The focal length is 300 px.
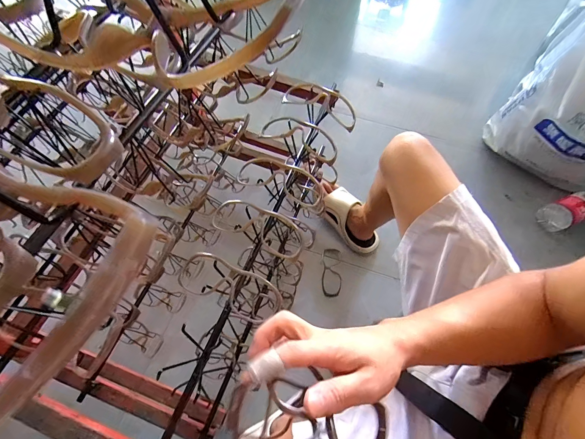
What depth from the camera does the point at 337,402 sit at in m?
0.239

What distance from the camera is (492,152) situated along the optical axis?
1.186 meters

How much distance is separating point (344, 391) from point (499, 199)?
3.726 ft

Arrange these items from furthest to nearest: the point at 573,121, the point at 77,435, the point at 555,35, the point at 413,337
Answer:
the point at 555,35 > the point at 573,121 > the point at 77,435 > the point at 413,337

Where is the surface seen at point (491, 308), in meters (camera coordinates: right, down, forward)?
(0.210, 0.094, 0.318)

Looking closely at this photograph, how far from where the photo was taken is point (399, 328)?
0.303 m

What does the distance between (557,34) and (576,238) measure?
4.247 ft

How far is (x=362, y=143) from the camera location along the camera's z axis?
121.5 centimetres

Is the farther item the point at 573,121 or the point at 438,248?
the point at 573,121

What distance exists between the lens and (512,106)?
3.701 ft

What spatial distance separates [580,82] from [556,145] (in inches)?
7.54

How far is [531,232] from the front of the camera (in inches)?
39.90

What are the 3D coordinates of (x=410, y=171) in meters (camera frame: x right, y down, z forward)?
(0.198, -0.081, 0.509)

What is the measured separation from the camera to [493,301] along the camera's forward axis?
0.325m

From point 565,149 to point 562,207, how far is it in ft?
0.648

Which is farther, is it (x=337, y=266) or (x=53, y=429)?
(x=337, y=266)

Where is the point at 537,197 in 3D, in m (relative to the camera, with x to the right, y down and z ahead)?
(0.867, -0.077, 1.070)

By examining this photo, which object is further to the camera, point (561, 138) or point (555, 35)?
point (555, 35)

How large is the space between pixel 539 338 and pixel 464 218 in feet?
0.598

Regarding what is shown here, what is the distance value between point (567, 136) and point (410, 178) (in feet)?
2.481

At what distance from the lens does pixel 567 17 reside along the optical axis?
1607 mm

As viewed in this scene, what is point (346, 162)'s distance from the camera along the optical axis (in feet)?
3.811

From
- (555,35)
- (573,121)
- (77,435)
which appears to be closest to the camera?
(77,435)
